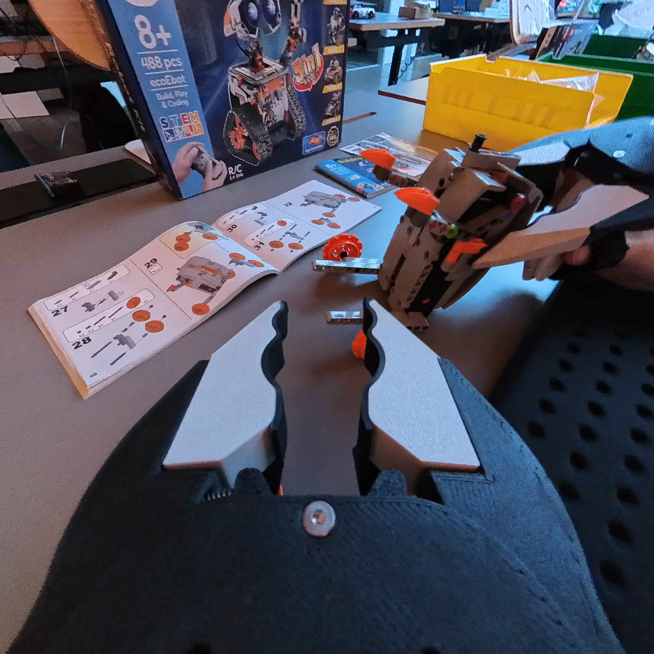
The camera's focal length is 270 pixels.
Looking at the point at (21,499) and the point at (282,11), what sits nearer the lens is the point at (21,499).
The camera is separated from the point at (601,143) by 19.2 centimetres.
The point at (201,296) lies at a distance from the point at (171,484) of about 21.4 centimetres.
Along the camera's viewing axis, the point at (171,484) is 5.9 centimetres out.
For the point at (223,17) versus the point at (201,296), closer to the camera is the point at (201,296).
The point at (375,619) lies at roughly 3.9 centimetres from the camera.
